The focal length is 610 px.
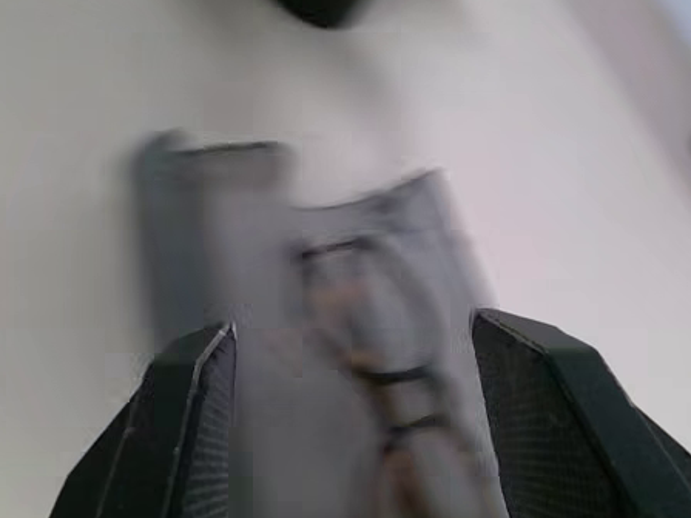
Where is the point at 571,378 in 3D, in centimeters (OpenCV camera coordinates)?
(2.6, 1.4, 7.1)

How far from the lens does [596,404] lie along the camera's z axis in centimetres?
6.8

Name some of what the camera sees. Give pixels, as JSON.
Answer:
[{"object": "case", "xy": [270, 319]}]

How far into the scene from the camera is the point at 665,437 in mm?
65

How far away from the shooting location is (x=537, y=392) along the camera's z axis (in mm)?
76

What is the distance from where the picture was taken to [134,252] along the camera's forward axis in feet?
0.618

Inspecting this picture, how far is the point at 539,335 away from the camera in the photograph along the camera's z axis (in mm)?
82

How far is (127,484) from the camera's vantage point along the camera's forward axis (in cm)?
5.9

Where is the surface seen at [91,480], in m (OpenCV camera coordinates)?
(-0.026, 0.023, 0.060)

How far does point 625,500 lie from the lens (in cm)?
5.9

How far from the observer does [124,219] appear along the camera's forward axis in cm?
19.3
